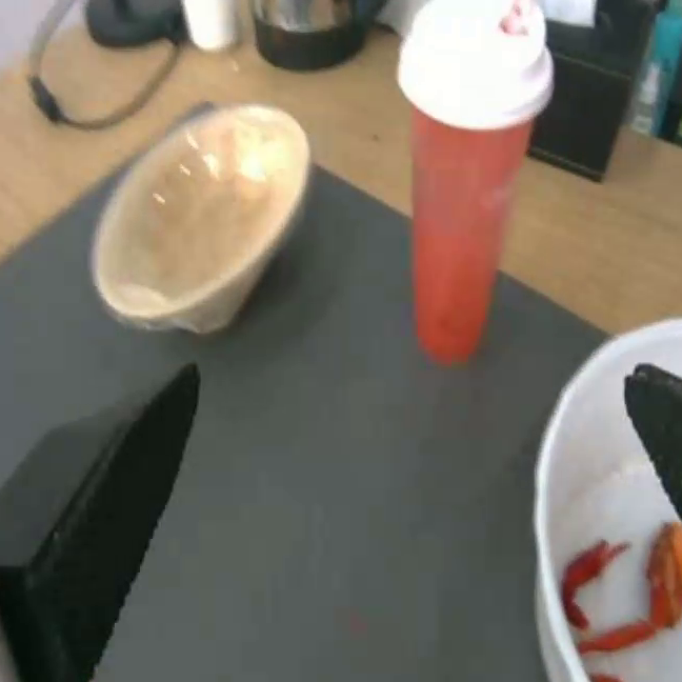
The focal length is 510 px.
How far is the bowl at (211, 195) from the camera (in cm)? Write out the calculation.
True size ≈ 21.4 cm
Opposite edges: (130, 323), (268, 107)
Size in the image = √((268 − 130)² + (323 − 107)²) = 256 px
Depth = focal length × true size / size in the image = 510 × 21.4 / 256 = 42.6 cm
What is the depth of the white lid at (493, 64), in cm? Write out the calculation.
True size ≈ 8.5 cm
Opposite edges: (399, 64), (552, 64)
Size in the image = 552 − 399 = 153 px
Depth = focal length × true size / size in the image = 510 × 8.5 / 153 = 28.3 cm
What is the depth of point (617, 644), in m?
0.290
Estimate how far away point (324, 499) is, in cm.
36.0
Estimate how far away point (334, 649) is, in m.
0.311
